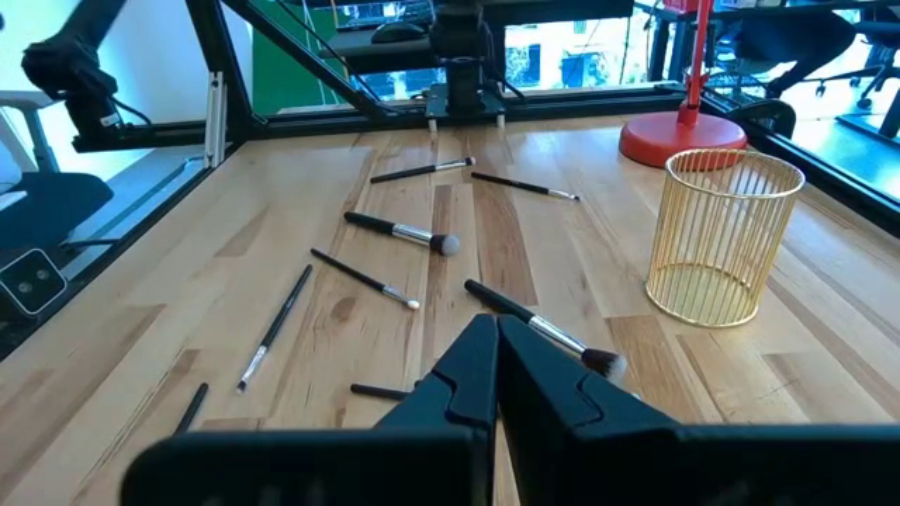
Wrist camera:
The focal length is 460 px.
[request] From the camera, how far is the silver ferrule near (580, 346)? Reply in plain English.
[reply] The silver ferrule near (580, 346) is at a depth of 299 mm.
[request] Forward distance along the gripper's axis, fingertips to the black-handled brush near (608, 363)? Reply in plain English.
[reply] Only counting the approach direction, the black-handled brush near (608, 363) is forward of the fingertip plane by 142 mm.
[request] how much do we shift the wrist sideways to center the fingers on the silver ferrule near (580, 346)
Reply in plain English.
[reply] The side-to-side move that centers the gripper on the silver ferrule near (580, 346) is 68 mm to the right.
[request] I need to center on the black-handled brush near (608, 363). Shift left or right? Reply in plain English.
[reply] For alignment with the black-handled brush near (608, 363), the direction of travel is right.
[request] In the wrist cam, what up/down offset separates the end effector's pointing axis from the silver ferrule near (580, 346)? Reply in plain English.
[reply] For the arm to point straight at the silver ferrule near (580, 346), its up/down shift in the gripper's own frame is 107 mm down.
